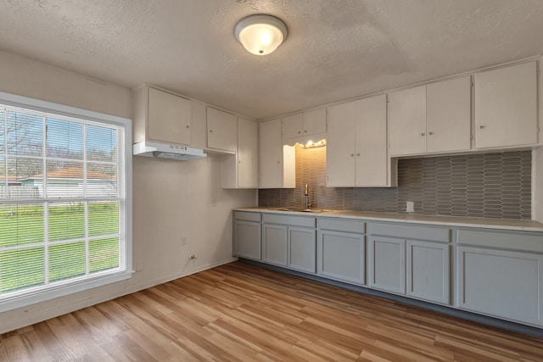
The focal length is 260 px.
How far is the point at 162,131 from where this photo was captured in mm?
3143

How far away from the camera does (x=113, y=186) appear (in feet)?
9.96

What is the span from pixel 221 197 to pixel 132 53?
2.47 metres

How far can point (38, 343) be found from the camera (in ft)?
6.90

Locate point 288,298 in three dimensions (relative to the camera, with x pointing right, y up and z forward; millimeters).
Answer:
(190, -1354, 2955)

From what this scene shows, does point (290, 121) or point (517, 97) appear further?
point (290, 121)

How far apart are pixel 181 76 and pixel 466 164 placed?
3.35 m

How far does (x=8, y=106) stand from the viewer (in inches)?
91.6

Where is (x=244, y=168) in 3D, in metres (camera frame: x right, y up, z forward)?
(-0.44, 0.21, 4.27)

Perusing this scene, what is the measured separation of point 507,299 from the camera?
2.27 m

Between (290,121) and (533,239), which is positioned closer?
(533,239)

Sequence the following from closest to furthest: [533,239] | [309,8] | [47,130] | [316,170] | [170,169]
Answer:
1. [309,8]
2. [533,239]
3. [47,130]
4. [170,169]
5. [316,170]

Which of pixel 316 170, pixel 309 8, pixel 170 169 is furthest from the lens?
pixel 316 170

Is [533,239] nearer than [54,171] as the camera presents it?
Yes

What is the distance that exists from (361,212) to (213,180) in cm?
231

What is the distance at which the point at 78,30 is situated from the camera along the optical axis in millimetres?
1960

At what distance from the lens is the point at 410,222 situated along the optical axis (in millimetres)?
2719

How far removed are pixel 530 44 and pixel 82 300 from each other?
4.85 meters

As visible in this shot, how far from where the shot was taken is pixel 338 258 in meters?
3.26

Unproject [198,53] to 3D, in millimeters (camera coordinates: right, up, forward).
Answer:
(-649, 1138, 2303)

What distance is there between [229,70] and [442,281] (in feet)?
9.88

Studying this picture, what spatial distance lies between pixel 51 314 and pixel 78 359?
37.1 inches

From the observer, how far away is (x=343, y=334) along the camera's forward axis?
2.22m
